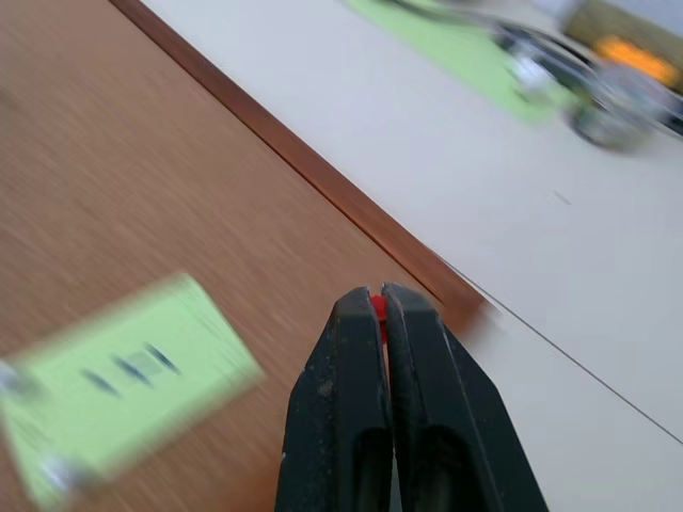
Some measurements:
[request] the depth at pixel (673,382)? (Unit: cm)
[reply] It's about 20.4cm away.
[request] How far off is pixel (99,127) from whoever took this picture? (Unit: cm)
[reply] Roughly 21.4cm.
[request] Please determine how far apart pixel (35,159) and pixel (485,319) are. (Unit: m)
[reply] Just about 0.226m.
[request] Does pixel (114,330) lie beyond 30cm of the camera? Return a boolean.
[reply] false
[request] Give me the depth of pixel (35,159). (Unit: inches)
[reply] I'd say 7.6in.
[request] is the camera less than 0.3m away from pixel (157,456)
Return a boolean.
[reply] true
